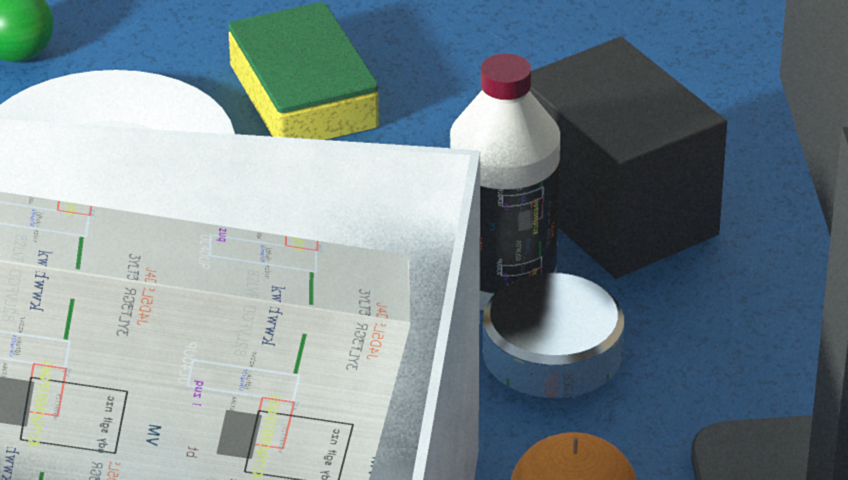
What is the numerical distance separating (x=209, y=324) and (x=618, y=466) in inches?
10.50

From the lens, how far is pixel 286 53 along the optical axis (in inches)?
76.81

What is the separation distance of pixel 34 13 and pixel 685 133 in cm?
48.0

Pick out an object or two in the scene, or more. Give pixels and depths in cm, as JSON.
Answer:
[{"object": "bottle", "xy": [512, 174], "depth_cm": 172.4}, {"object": "sponge", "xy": [304, 73], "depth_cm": 193.2}]

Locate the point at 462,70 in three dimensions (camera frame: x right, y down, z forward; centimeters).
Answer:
(2.7, -11.7, 199.7)

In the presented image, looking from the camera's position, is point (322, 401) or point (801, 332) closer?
point (322, 401)

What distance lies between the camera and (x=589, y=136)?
5.843ft

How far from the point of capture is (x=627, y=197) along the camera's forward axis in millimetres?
1779

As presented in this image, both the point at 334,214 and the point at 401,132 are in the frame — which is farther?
the point at 401,132

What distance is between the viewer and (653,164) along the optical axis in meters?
1.78

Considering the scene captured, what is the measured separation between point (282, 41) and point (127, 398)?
0.53 m

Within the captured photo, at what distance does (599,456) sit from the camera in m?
1.59

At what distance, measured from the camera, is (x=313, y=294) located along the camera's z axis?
1.46 meters

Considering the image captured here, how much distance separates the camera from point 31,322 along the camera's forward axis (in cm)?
145.6

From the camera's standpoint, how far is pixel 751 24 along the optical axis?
203.9 cm

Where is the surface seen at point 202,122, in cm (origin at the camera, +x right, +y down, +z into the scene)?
(-14.8, -7.9, 192.8)

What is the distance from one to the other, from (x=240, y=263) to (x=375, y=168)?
4.98 inches

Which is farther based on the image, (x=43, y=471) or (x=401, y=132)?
(x=401, y=132)
